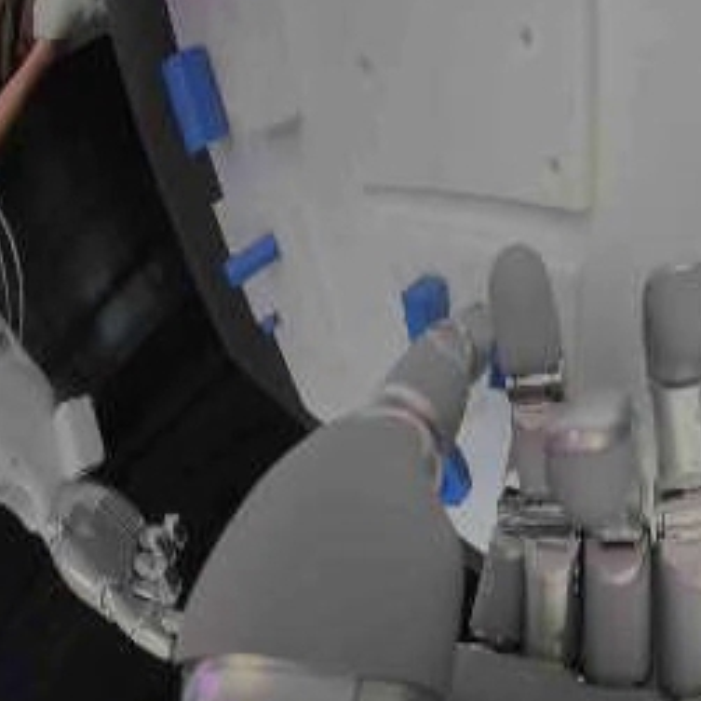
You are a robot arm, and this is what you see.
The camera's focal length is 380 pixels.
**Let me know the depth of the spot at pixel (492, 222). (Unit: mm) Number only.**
134

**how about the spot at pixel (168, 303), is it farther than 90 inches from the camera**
No

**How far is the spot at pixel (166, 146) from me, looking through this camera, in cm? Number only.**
46.9

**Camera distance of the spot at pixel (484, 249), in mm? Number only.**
135

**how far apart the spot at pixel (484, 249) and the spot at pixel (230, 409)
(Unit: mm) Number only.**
1349

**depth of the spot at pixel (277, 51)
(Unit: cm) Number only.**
18.1

